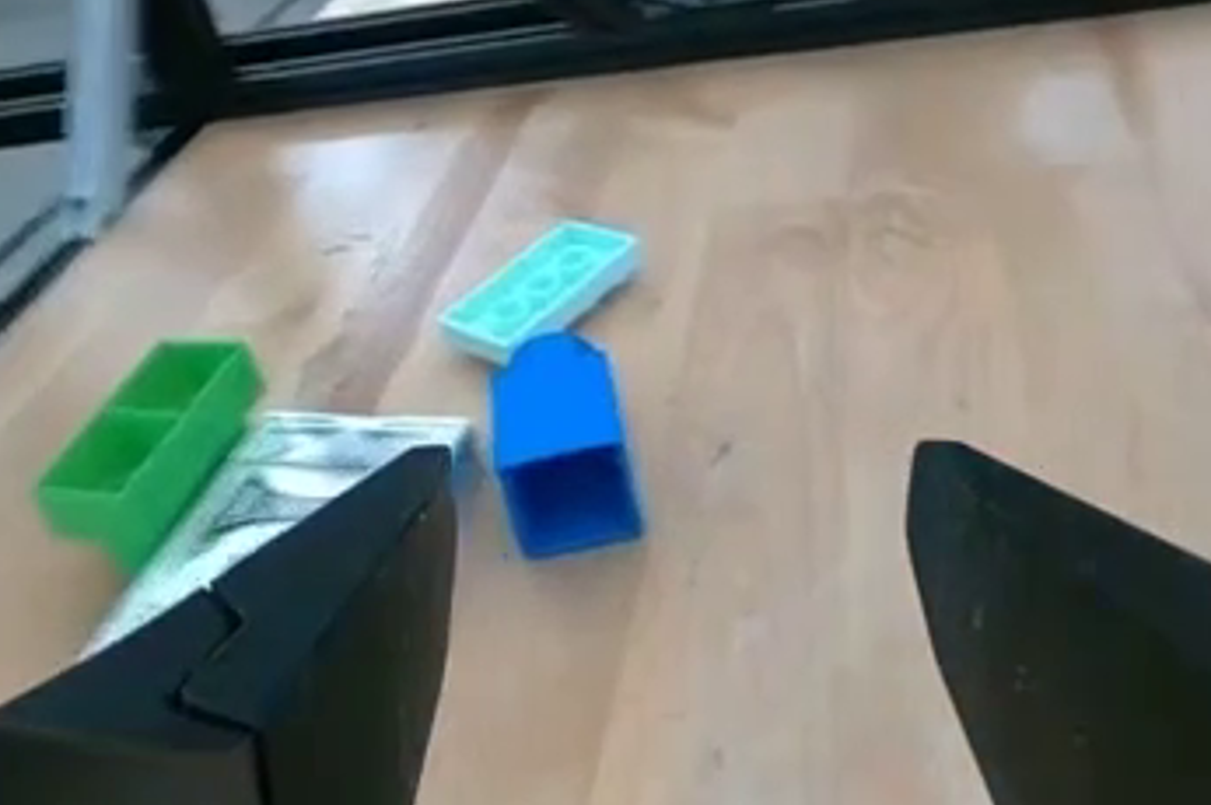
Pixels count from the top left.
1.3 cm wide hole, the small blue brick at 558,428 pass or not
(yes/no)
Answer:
No
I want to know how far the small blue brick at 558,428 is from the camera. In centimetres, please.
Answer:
27.0 cm, roughly.
